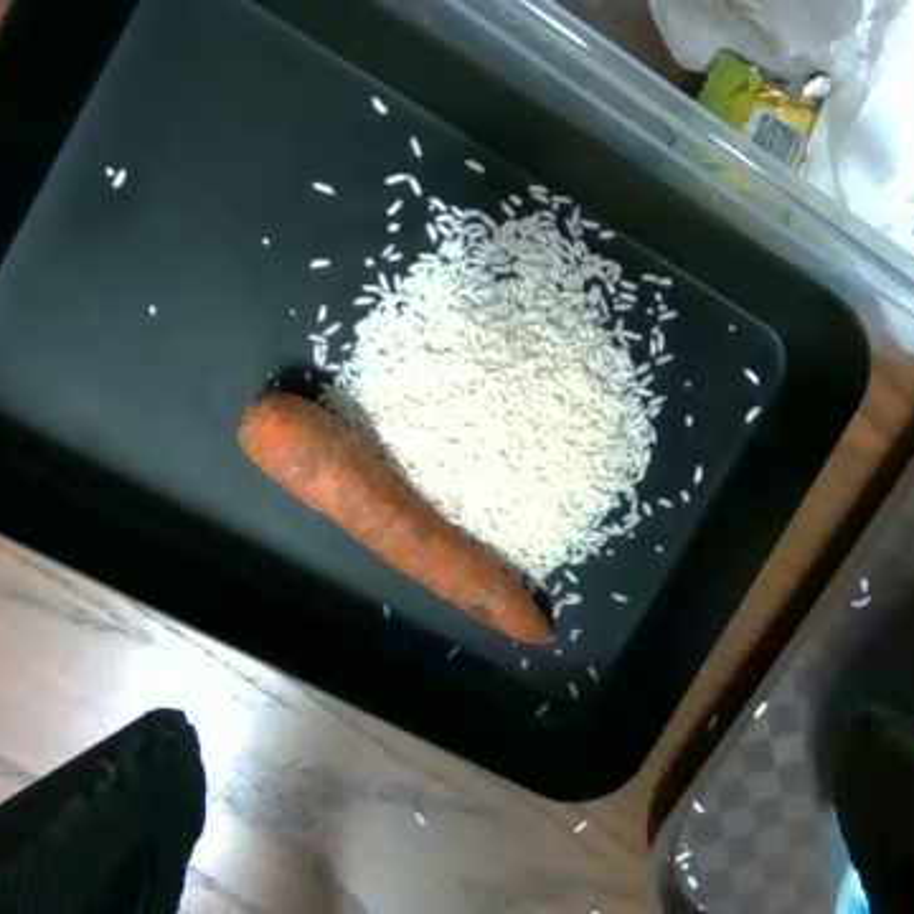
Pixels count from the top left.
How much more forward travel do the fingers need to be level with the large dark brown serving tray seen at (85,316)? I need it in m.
0.190
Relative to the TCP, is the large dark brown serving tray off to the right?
No.
